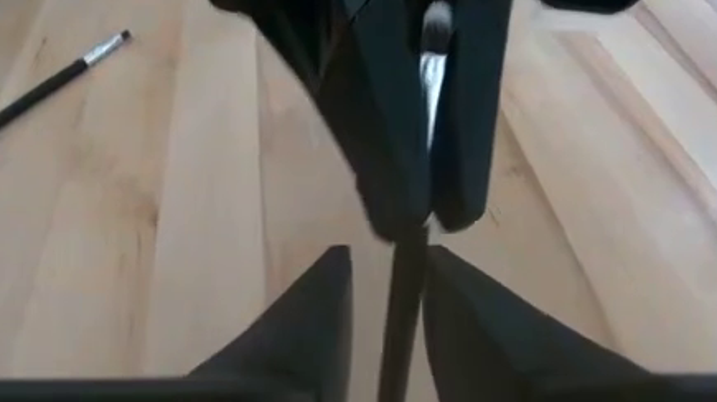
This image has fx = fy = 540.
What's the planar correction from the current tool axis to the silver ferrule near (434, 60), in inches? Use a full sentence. Along its own axes, the gripper should go toward the silver ferrule near (434, 60) by 0.3 in right and 1.6 in up.
